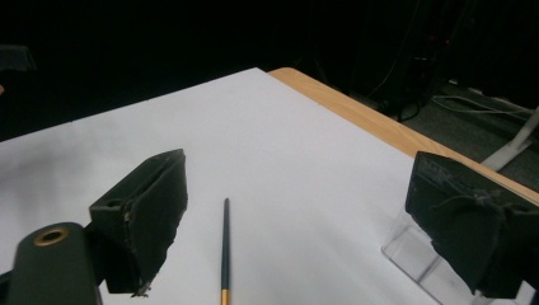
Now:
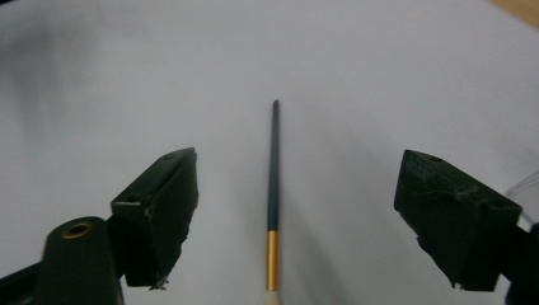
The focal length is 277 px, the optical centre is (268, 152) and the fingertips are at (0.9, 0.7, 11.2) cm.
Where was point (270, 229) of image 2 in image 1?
[223, 288]
